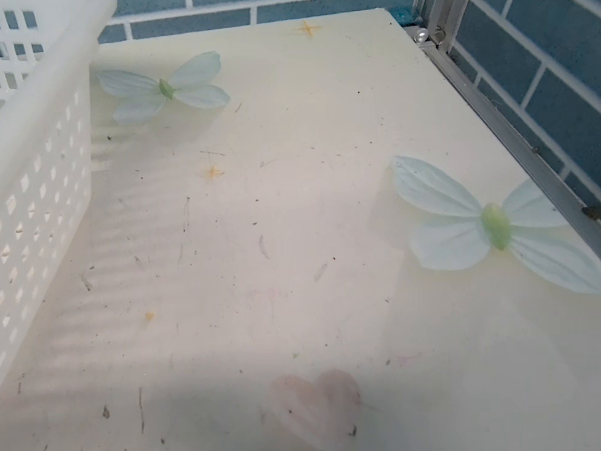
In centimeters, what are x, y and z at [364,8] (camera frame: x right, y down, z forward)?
(5.5, -19.5, 42.8)

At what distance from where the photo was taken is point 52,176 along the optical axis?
162mm

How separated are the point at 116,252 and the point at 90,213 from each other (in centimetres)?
3.5

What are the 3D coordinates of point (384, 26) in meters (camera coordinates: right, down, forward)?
(0.065, -0.158, 0.384)

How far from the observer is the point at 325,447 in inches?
6.21

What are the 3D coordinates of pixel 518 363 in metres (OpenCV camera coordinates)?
(0.087, 0.055, 0.195)

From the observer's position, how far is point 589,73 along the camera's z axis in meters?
0.33

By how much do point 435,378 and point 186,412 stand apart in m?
0.10

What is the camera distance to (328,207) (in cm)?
24.0

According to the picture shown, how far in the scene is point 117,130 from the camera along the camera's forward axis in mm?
266

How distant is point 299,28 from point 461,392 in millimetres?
304

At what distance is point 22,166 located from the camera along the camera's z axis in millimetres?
118

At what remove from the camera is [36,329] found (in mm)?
170

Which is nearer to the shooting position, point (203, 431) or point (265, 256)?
point (203, 431)

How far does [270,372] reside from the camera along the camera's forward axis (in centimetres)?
17.3

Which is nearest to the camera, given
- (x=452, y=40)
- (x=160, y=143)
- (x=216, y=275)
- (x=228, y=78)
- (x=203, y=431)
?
(x=203, y=431)

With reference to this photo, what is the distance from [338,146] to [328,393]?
0.503 feet

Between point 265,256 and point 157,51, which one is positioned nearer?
point 265,256

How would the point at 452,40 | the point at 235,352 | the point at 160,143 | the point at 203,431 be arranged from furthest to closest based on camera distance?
the point at 452,40
the point at 160,143
the point at 235,352
the point at 203,431

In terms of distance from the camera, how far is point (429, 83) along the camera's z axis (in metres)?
0.33

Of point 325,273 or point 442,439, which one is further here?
point 325,273

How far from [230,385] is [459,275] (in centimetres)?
12.3

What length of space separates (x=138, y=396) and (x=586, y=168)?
0.33 meters
